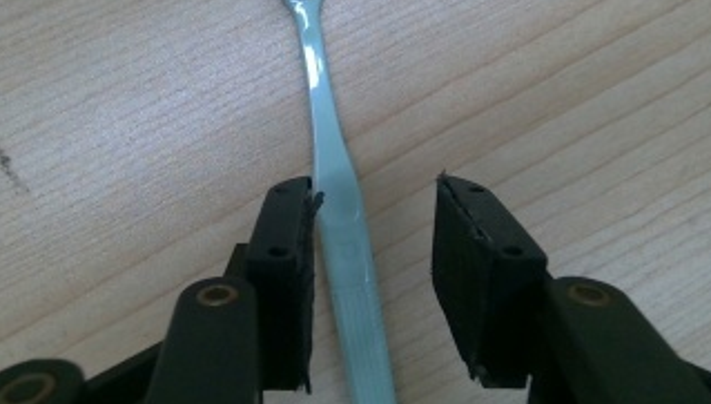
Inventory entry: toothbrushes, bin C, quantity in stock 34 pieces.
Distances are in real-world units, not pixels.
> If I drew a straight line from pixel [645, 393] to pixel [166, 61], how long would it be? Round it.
5 in
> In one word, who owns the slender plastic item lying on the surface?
Unknown
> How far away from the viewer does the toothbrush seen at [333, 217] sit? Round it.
5 in
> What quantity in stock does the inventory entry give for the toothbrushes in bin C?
34 pieces
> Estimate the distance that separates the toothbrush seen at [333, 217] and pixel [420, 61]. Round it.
2 in
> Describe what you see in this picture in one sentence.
A slim, pale blue-green plastic handle that looks like a toothbrush's lies on a light wood-grain surface between the two black jaws of a gripper.
